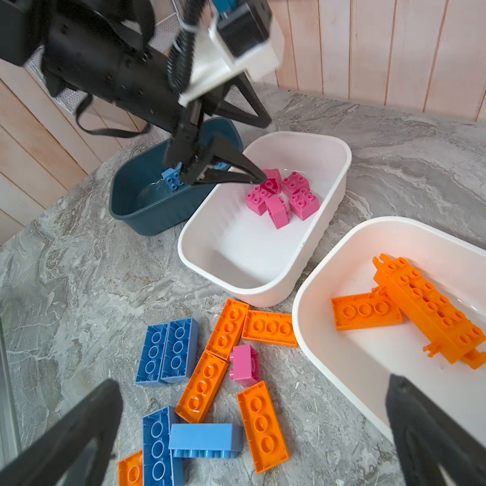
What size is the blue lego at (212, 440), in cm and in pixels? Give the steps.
Real size ≈ 6.9 cm
Opposite edges: (169, 440), (242, 441)
Size in pixels = √((242 − 169)² + (441 − 440)²) = 73 px
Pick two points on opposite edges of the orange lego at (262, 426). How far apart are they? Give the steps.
Real size ≈ 3.2 cm
Opposite edges: (245, 432), (278, 422)
Size in pixels = √((278 − 245)² + (432 − 422)²) = 34 px
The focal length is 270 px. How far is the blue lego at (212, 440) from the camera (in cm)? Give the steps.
Depth = focal length × real size / size in pixels = 270 × 6.9 / 73 = 25.5 cm
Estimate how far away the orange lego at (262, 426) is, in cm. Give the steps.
Depth = focal length × real size / size in pixels = 270 × 3.2 / 34 = 25.4 cm
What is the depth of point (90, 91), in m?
0.229
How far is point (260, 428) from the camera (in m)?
0.259
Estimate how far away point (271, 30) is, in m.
0.192
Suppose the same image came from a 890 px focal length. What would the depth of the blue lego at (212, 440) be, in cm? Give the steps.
Depth = focal length × real size / size in pixels = 890 × 6.9 / 73 = 84.1 cm
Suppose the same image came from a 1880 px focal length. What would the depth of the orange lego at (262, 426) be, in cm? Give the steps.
Depth = focal length × real size / size in pixels = 1880 × 3.2 / 34 = 176.9 cm
